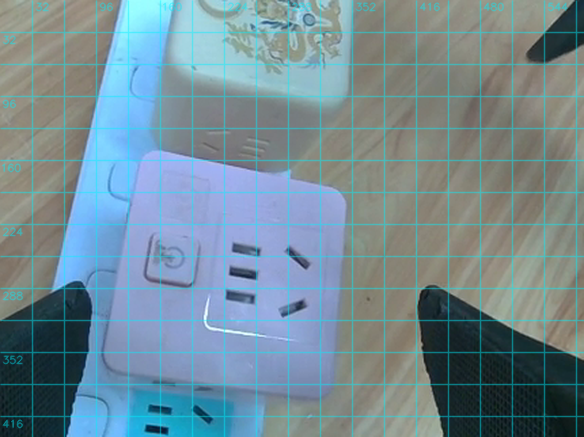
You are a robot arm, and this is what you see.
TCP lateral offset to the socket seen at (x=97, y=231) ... left: 55 mm
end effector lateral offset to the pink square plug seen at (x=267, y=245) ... right: 4 mm
